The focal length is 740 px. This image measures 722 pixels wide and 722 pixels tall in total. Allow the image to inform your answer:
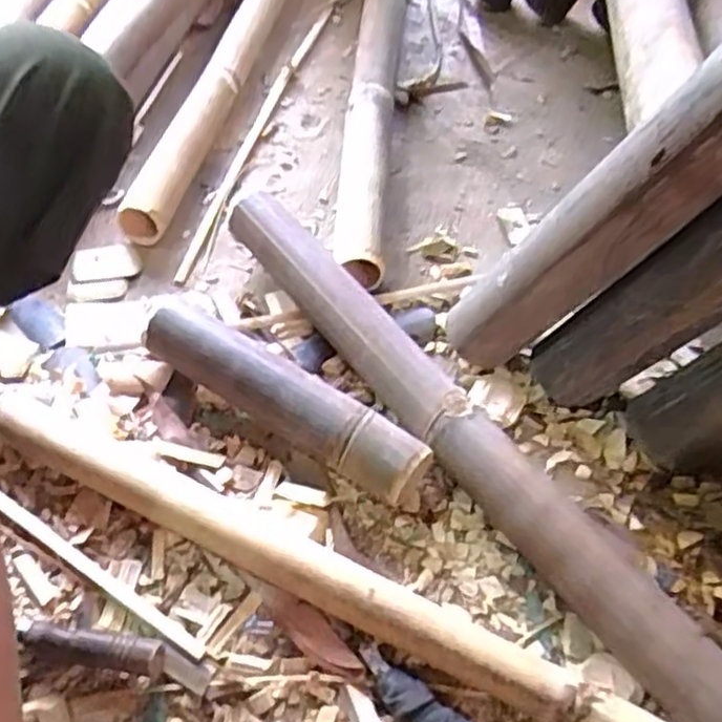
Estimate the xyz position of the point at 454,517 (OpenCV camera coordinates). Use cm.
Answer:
(7.2, 12.7, 59.4)

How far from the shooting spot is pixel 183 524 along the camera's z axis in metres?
0.541

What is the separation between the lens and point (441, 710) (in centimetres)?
48.5

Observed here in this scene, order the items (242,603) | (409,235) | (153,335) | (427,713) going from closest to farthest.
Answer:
1. (427,713)
2. (242,603)
3. (153,335)
4. (409,235)

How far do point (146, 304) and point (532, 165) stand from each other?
45.5 cm

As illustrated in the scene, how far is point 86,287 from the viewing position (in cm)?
71.1

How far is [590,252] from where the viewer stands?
22.21 inches

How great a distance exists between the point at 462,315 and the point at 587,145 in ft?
1.085

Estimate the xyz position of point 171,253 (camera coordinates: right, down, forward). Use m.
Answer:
(-0.202, -0.111, 0.767)

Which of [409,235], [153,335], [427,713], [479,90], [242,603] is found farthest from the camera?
[479,90]

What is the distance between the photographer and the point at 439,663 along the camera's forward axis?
500 mm

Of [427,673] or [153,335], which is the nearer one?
[427,673]

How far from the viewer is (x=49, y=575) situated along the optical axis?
0.534m

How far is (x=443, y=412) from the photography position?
581 mm

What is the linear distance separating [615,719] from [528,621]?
3.61 inches

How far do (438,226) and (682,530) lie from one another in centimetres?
38.0

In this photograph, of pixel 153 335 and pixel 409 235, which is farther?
pixel 409 235

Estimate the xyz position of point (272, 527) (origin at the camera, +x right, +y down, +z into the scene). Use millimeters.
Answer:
(-69, 127, 548)

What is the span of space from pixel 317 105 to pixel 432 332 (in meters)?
0.367

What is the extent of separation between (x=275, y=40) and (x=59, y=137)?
0.666 meters

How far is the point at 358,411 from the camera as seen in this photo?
58.2 cm

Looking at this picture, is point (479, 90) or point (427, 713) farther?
point (479, 90)

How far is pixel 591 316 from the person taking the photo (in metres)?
0.602
